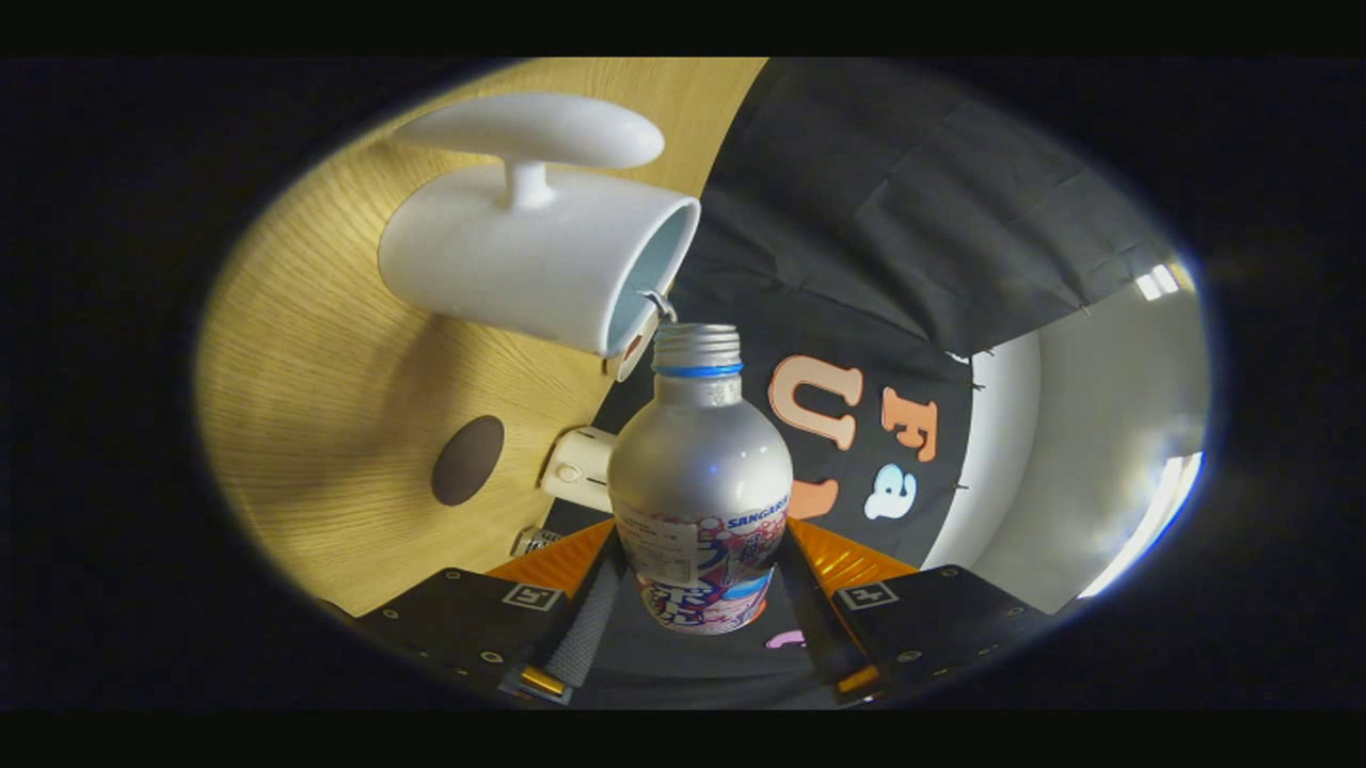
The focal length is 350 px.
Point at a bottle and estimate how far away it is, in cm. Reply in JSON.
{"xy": [701, 480], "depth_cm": 9.3}
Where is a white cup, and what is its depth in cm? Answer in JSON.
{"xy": [534, 256], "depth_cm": 8.0}
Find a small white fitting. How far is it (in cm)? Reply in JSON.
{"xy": [577, 467], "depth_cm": 50.9}
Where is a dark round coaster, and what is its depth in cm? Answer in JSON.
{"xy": [467, 460], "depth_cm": 24.4}
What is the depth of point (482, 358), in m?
0.209
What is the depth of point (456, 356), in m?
0.174
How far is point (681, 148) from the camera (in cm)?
31.4
